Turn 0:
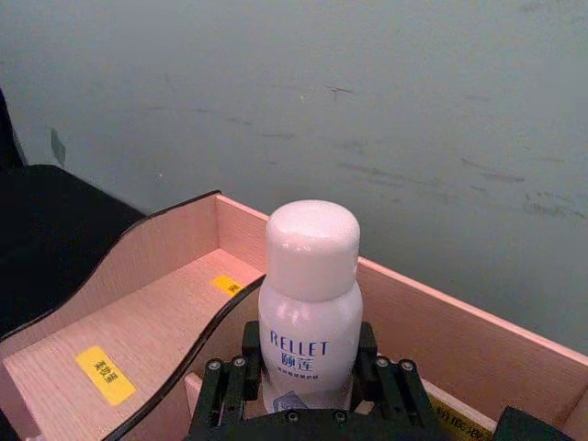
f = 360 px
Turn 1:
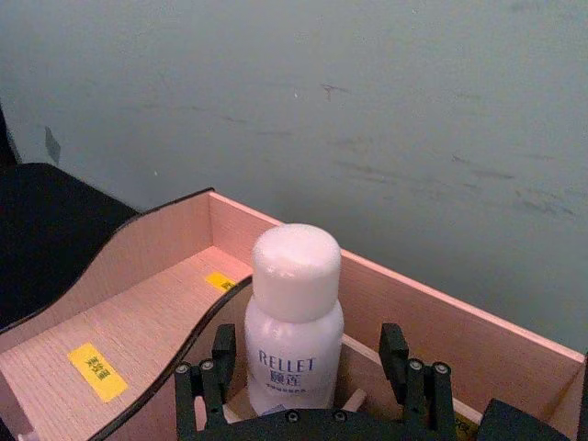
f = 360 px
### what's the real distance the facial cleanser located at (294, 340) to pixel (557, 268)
Around 20.0 cm

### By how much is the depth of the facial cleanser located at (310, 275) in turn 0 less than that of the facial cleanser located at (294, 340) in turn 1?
2.9 cm

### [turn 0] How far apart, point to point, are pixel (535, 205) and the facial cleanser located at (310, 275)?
Around 19.5 cm

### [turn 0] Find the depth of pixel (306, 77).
Around 30.1 cm

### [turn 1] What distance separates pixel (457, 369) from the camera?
Around 20.6 cm

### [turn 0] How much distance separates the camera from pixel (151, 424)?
Around 18.1 cm

